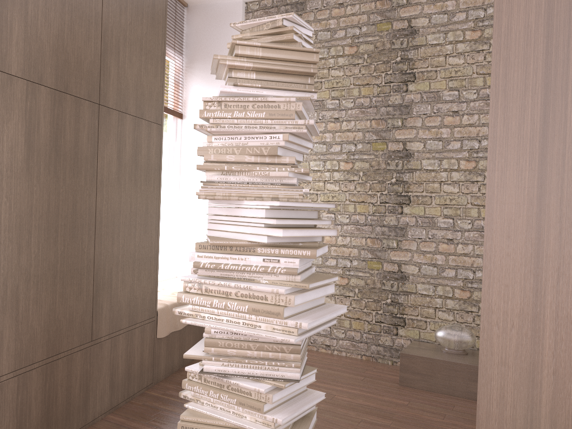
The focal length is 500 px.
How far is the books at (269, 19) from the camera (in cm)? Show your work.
Endpoints: (230, 25), (310, 25)
Real span ~ 35.5 cm
Span in pixels = 310 - 230 = 80 px
Distance from the camera = focal length * real span / span in pixels = 500 * 35.5 / 80 = 221.9 cm
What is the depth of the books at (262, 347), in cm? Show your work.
Endpoints: (204, 345), (303, 346)
Real span ~ 43.1 cm
Span in pixels = sqrt((303 - 204)**2 + (346 - 345)**2) = 99 px
Distance from the camera = focal length * real span / span in pixels = 500 * 43.1 / 99 = 217.7 cm
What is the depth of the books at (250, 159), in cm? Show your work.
Endpoints: (203, 157), (296, 160)
Real span ~ 41.0 cm
Span in pixels = sqrt((296 - 203)**2 + (160 - 157)**2) = 93 px
Distance from the camera = focal length * real span / span in pixels = 500 * 41.0 / 93 = 220.4 cm
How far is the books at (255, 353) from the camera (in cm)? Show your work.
Endpoints: (204, 351), (307, 349)
Real span ~ 44.8 cm
Span in pixels = sqrt((307 - 204)**2 + (351 - 349)**2) = 103 px
Distance from the camera = focal length * real span / span in pixels = 500 * 44.8 / 103 = 217.5 cm
